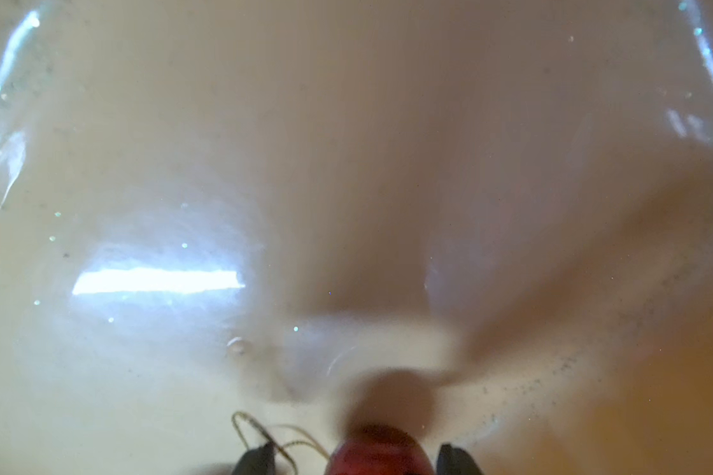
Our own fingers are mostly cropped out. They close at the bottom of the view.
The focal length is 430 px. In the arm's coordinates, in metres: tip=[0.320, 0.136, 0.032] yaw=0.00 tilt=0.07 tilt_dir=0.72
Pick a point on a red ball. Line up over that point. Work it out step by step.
Red ball: pixel (377, 474)
Spot straight below the gripper: (353, 448)
Error right in the image ≈ 0.006 m
Error up in the image ≈ -0.003 m
Image right, in the arm's axes = (cos(yaw), sin(yaw)) = (cos(0.00), sin(0.00)) = (1.000, 0.000)
Image up, in the arm's axes = (-sin(yaw), cos(yaw)) = (0.000, 1.000)
Move = error right × image right + error up × image up = 0.006 × (1.000, 0.000) + (-0.003) × (0.000, 1.000) = (0.006, -0.003) m
Goal = tip + move = (0.320, 0.136) + (0.006, -0.003) = (0.326, 0.133) m
Length of the move = √(0.006² + (-0.003)²) = 0.007 m
Already lined up (within 0.02 m)? 0.007 < 0.02, so yes
